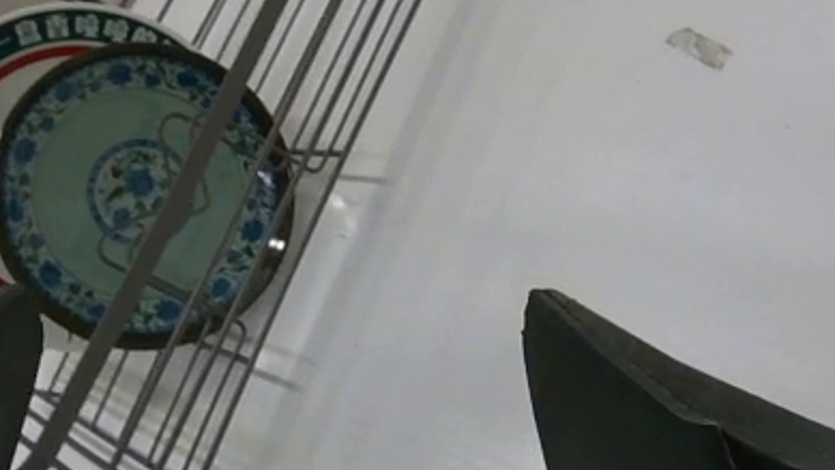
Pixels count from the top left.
Where does the small pale fleck seen at x=700, y=46 sit, left or right, with respect to the gripper?
right
Question for the scene: gripper goes 10 cm ahead in its facing direction — is the small pale fleck seen at x=700, y=46 still beyond it? Yes or no?
yes
